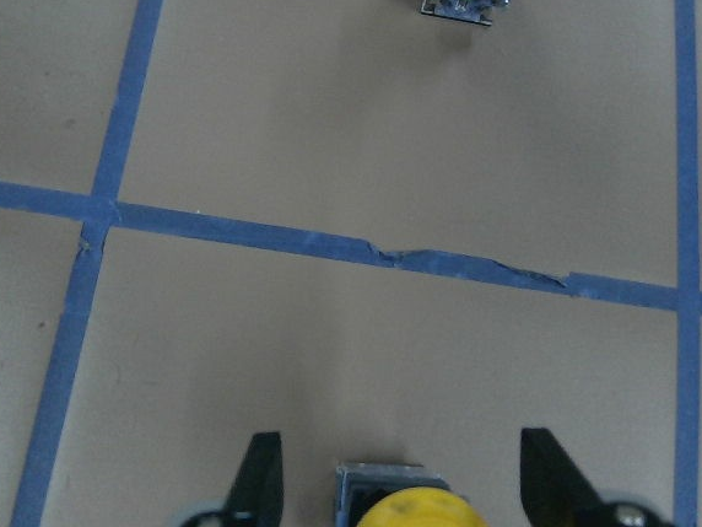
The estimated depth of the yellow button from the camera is 13.1cm.
